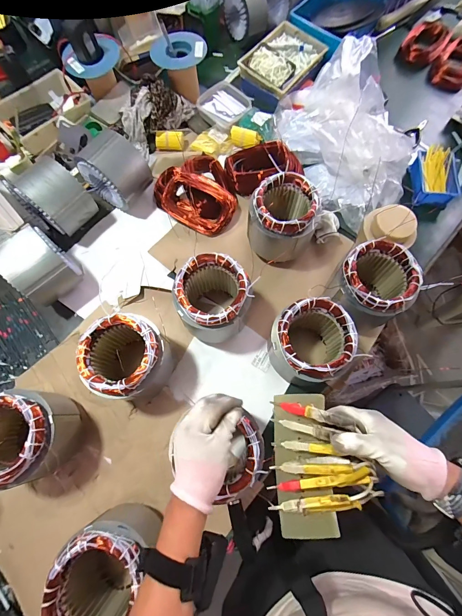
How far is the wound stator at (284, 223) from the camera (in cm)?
68.3
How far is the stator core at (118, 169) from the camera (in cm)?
74.8
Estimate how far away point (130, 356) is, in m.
0.516
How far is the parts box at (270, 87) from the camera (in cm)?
91.4
